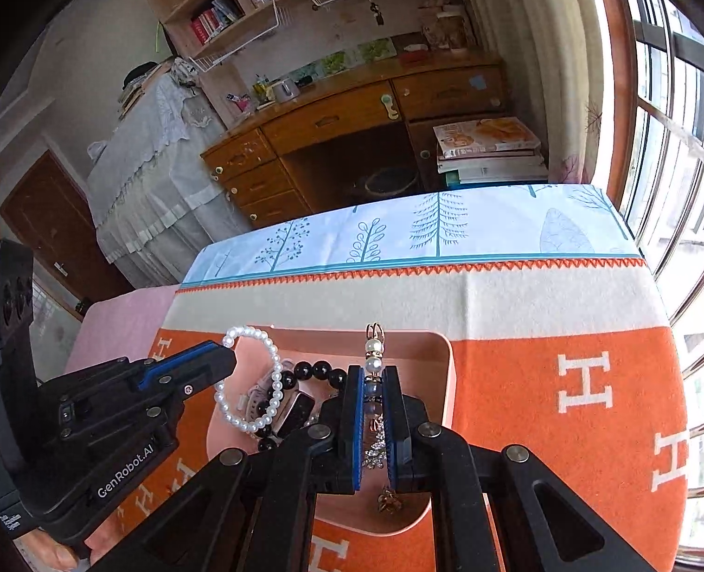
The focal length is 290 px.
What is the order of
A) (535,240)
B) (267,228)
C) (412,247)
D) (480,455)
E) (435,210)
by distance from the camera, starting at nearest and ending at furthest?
(480,455) < (535,240) < (412,247) < (435,210) < (267,228)

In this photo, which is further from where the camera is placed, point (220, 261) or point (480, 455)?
point (220, 261)

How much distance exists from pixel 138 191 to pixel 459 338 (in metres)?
1.627

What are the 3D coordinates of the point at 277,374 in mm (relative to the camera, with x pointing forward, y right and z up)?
(205, -58, -67)

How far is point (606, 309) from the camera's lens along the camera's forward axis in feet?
0.522

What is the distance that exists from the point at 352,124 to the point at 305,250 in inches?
27.21

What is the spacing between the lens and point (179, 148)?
101.5cm

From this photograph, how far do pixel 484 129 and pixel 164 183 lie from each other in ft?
4.218

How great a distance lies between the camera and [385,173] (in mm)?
1229

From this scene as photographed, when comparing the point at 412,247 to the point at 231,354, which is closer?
the point at 231,354

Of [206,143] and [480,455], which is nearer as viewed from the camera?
[480,455]

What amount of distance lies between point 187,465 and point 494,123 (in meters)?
0.907

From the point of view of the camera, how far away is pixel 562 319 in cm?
17.5

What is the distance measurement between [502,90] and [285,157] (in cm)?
80.9

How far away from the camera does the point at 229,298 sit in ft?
1.175

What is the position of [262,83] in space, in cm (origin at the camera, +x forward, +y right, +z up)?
(112.2, -46.8, 103.1)

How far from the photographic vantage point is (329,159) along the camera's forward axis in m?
1.225

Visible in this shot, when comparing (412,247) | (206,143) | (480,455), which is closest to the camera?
(480,455)

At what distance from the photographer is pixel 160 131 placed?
3.130 ft

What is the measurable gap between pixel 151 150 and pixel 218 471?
1.528 m

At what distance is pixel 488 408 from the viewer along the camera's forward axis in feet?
0.537

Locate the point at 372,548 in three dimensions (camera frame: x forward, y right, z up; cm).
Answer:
(13.0, 1.1, -17.6)

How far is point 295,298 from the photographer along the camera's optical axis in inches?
11.96
